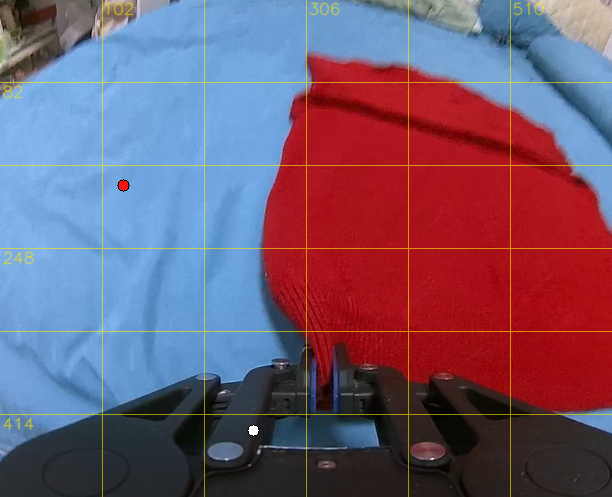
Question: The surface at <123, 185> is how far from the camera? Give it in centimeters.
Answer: 24.8 cm

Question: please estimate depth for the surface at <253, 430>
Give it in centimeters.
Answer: 6.6 cm

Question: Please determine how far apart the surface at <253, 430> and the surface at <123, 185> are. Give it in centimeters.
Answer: 24.6 cm

